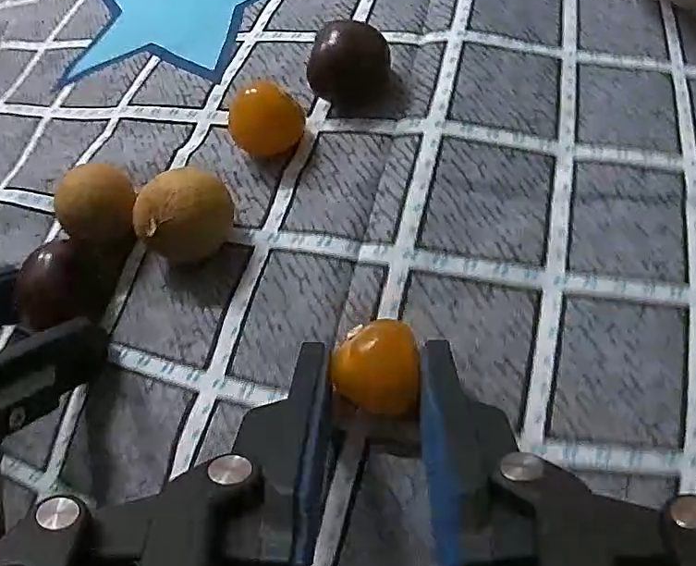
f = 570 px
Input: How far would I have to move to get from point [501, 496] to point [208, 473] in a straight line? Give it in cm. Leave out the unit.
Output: 4.2
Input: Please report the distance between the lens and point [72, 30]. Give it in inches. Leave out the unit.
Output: 9.1
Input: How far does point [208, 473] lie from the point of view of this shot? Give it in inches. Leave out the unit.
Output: 3.1
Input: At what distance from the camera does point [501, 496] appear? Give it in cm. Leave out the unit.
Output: 7.5
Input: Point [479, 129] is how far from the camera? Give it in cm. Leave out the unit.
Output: 15.8
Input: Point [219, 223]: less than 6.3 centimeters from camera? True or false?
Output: False.
